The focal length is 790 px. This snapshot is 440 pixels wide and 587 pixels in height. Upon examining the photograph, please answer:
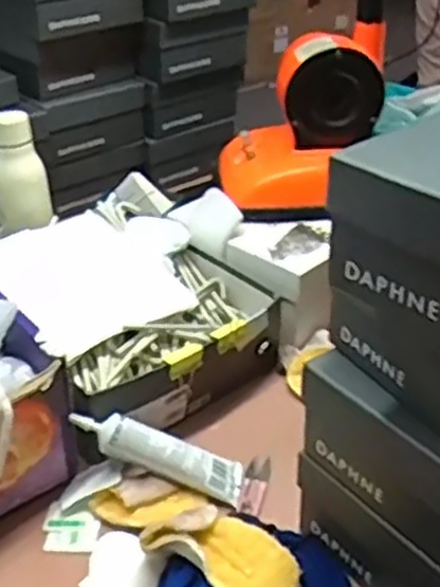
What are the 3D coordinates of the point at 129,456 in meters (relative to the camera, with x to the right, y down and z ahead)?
(-0.083, 0.149, 0.738)

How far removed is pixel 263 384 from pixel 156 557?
10.65 inches

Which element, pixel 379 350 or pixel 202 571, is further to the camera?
pixel 202 571

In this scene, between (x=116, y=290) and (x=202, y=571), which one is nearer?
(x=202, y=571)

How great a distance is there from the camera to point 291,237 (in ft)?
3.071

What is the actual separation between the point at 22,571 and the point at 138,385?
0.622 feet

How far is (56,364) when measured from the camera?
0.702 metres

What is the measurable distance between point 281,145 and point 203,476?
1.460 ft

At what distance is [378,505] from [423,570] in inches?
2.19

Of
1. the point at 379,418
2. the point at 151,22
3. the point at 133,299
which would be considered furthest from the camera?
the point at 151,22

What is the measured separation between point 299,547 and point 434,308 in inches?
12.64

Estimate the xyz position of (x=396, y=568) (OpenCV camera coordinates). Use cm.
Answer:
(13.8, 21.5, 62.8)

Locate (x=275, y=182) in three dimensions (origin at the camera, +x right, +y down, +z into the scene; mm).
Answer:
(62, -124, 875)

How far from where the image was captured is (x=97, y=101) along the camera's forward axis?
3.862 feet

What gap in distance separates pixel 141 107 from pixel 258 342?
50.4cm

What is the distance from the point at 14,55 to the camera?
1109mm

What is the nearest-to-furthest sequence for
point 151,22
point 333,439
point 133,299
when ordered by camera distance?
1. point 333,439
2. point 133,299
3. point 151,22

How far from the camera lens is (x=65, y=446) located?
0.753 meters

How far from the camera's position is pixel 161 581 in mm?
676

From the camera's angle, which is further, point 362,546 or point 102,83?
point 102,83

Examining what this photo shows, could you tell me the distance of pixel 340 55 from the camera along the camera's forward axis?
0.906 metres

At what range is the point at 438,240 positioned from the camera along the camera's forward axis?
17.29 inches

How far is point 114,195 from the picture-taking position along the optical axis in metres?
1.165
